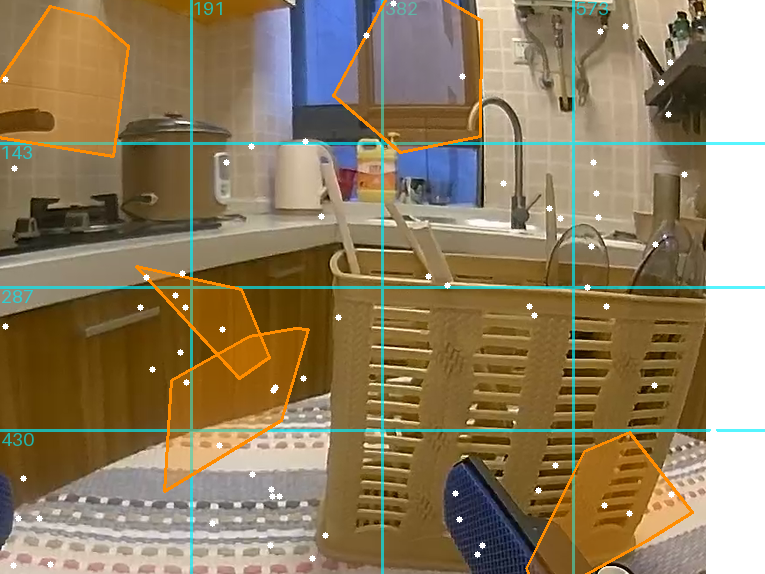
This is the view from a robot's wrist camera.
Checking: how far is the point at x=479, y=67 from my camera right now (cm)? 171.9 cm.
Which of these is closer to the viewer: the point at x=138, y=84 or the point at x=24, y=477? The point at x=24, y=477.
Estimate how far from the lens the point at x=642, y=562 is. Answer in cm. 24.7 cm.
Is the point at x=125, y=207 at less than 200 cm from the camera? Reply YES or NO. YES.
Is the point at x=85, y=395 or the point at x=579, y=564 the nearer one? The point at x=579, y=564.
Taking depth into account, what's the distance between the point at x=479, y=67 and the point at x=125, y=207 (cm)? 125.6 cm.
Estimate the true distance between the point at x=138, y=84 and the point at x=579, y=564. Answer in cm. 162.2 cm.
